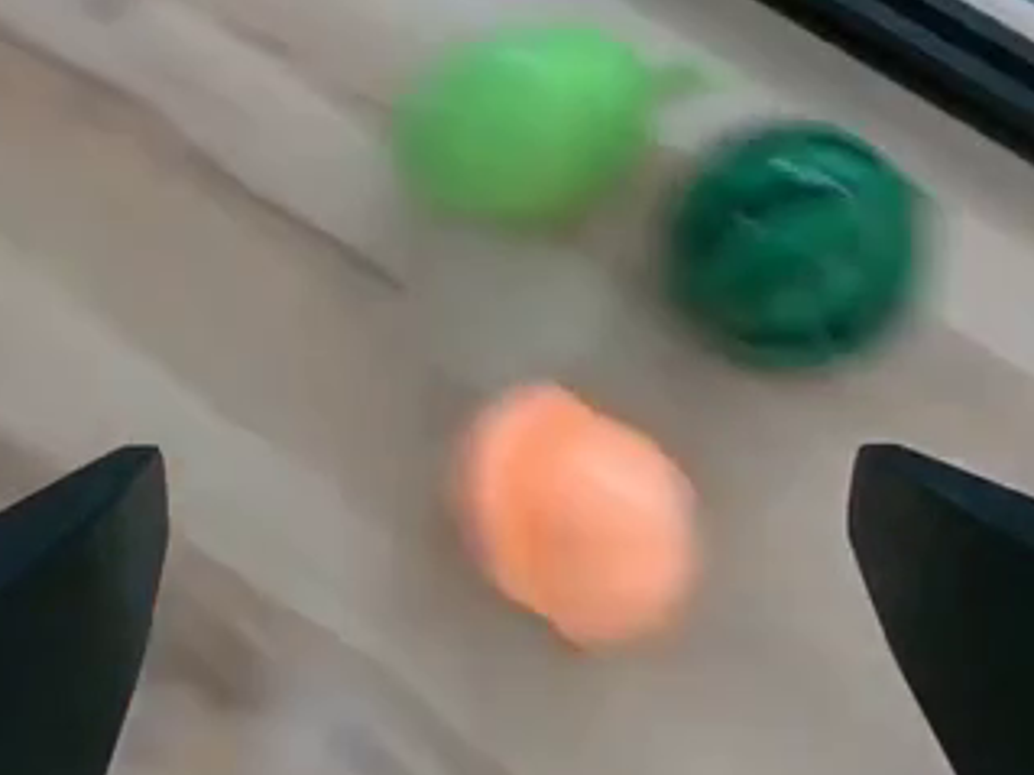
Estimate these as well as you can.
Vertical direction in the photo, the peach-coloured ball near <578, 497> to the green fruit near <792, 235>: up.
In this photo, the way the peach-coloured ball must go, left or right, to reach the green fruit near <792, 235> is right.
